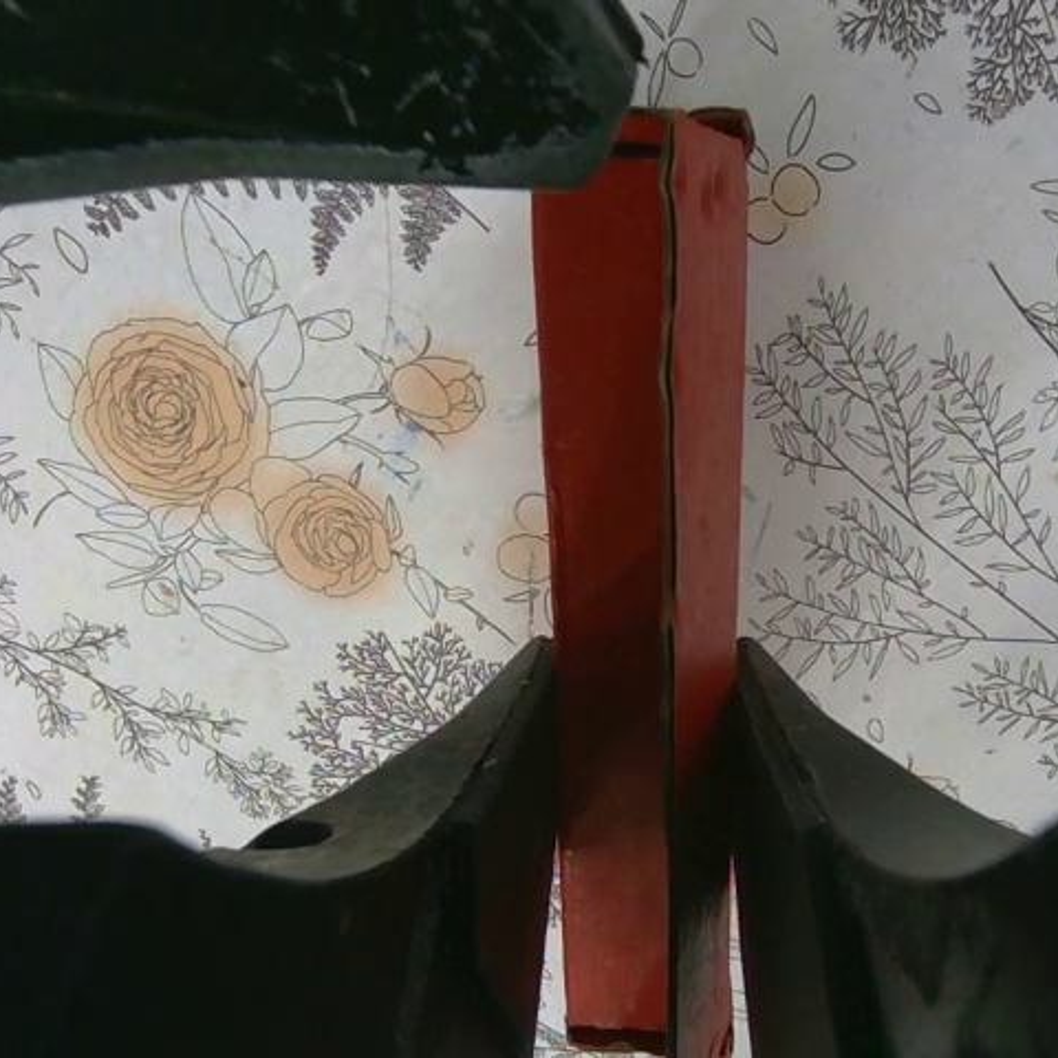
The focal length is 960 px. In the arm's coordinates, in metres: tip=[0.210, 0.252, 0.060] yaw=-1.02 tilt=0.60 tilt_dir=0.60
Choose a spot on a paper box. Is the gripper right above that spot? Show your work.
Paper box: pixel (642, 241)
Going straight down, the gripper lands at: (643, 657)
Error right in the picture ≈ 0.003 m
Error up in the picture ≈ 0.062 m
Picture right, in the arm's axes = (cos(yaw), sin(yaw)) = (cos(-1.02), sin(-1.02)) = (0.523, -0.852)
Picture up, in the arm's axes = (-sin(yaw), cos(yaw)) = (0.852, 0.523)
Move = error right × picture right + error up × picture up = 0.003 × (0.523, -0.852) + 0.062 × (0.852, 0.523) = (0.054, 0.030) m
Goal = tip + move = (0.210, 0.252) + (0.054, 0.030) = (0.264, 0.282) m
Distance to move = √(0.054² + 0.030²) = 0.062 m
Lined up (within 0.02 m)? 0.062 ≥ 0.02, so no
